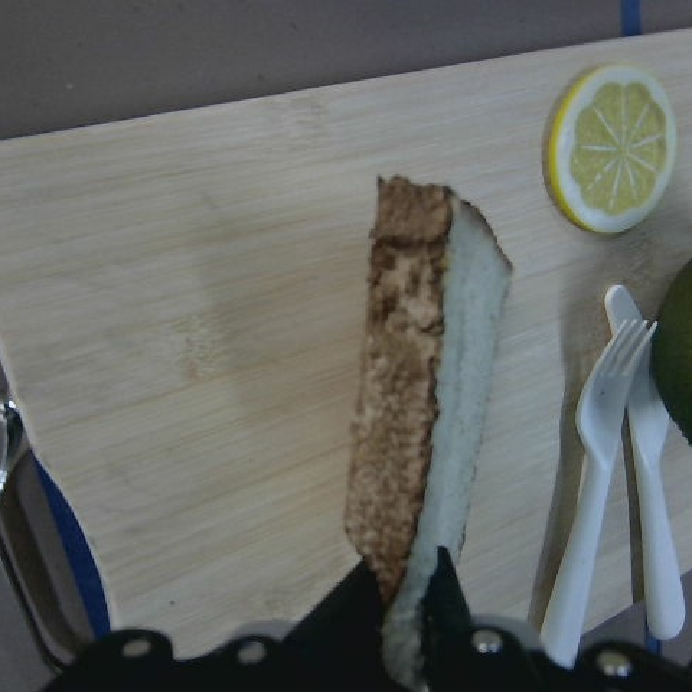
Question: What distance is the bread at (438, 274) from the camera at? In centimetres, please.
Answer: About 12.8 cm.

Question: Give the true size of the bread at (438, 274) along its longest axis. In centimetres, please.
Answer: About 8.5 cm.

